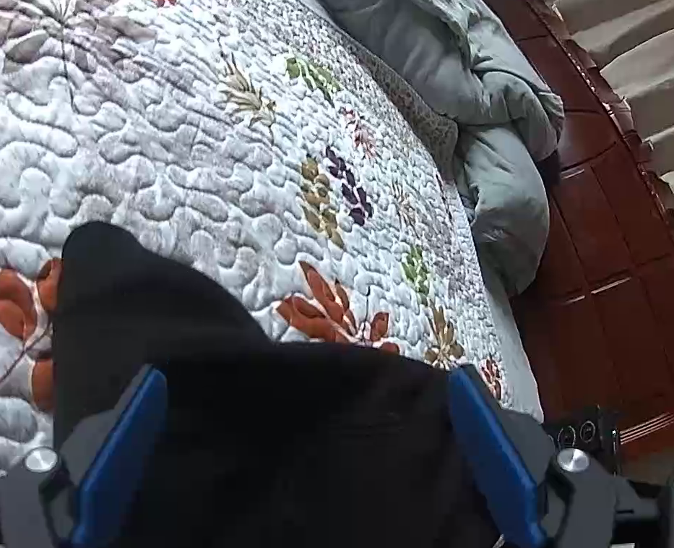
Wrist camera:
From the camera, how far is the grey duvet at (415, 17), in millimeters? It may not be in the frame, in which case answer can't see it.
Answer:
730 mm
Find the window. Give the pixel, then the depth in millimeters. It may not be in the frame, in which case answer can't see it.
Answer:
can't see it
If you measured straight from pixel (89, 97) to the dark wooden board at (631, 256) with a ruler, what would you get, in millimeters? It may not be in the frame, in which case answer can't see it.
Answer:
1230 mm
What's the range from the camera to the flowered quilt at (89, 75), in millimeters? It may not be in the frame, in which case answer can't see it.
Answer:
208 mm
How distant is pixel (178, 180) from pixel (100, 82), in millimeters?
Answer:
77 mm
